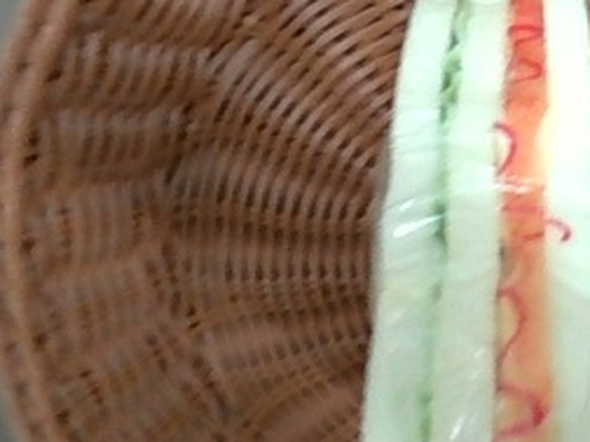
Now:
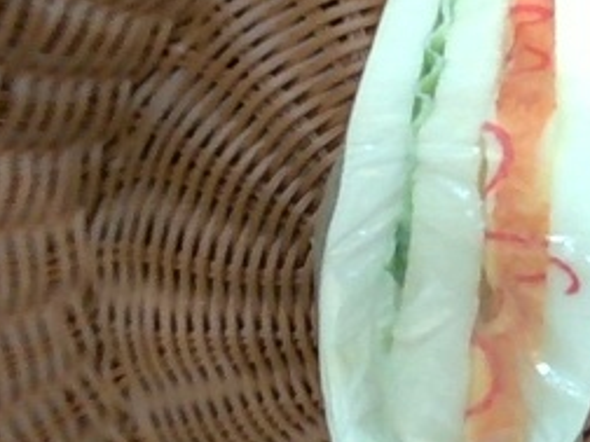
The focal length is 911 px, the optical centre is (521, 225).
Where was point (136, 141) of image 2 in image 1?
[211, 105]
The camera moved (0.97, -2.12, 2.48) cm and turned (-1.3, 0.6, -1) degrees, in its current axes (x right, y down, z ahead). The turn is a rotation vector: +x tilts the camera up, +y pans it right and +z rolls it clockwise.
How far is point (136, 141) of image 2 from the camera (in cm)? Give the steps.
Same point in image 1: (211, 105)
Lens distortion: small
Corrected for the turn = (211, 105) rotated by (1.3, -0.6, 1) degrees = (202, 78)
Disparity in x = 202 - 136 = 66 px
Pixels from centre = 202 - 521 = -319 px
Depth = (focal length * move right - pixels from centre * move ahead) / disparity = (911 * 0.97 - (-319) * 2.48) / 66 = (883.67 - (-791.12)) / 66 = 1674.79 / 66 = 25.4 cm
